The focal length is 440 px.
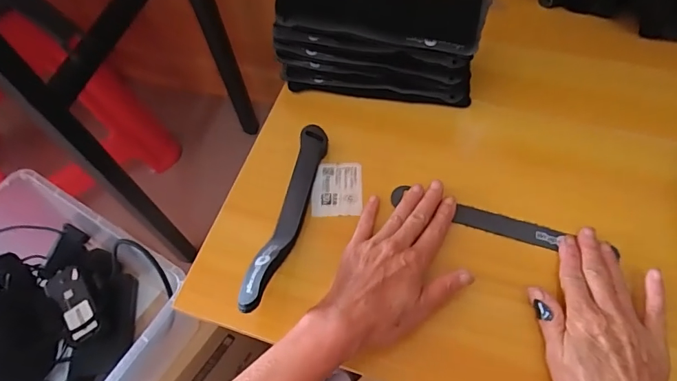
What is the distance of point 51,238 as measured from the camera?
620mm

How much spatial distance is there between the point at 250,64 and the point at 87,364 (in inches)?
24.35

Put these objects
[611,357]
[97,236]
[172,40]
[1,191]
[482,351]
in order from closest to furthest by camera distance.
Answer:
[611,357]
[482,351]
[1,191]
[97,236]
[172,40]

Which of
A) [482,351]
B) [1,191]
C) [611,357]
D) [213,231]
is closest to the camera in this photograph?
[611,357]

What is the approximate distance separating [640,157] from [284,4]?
390mm

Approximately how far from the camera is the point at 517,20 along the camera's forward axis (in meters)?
0.545

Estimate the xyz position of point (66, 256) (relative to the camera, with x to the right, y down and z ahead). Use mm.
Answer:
(-375, 91, 611)

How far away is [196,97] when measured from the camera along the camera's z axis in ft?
3.990

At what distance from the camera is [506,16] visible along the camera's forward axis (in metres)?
0.546

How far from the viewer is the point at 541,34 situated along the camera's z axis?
1.764ft

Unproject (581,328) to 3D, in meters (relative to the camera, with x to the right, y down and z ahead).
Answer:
(0.180, 0.102, 0.327)

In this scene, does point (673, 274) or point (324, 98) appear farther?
point (324, 98)

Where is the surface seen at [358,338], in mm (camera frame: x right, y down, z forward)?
(15, 106, 320)

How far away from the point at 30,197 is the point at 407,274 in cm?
52.3

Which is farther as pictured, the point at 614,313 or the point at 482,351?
the point at 482,351

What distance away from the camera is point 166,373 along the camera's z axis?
1.847 ft

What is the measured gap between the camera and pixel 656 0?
45.4 centimetres

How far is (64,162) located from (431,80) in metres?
0.799

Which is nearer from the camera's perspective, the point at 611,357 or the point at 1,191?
the point at 611,357

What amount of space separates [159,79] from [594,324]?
1.089 metres

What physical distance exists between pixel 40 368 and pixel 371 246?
17.38 inches

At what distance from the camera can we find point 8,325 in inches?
20.26

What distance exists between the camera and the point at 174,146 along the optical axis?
1.095 meters
